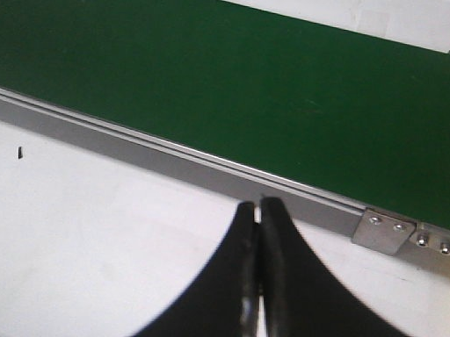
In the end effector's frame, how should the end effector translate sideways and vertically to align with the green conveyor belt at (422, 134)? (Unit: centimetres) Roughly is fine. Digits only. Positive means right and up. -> (12, -5)
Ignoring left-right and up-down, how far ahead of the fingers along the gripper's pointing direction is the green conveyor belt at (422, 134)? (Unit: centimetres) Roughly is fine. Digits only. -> 19
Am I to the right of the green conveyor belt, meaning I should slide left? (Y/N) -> N
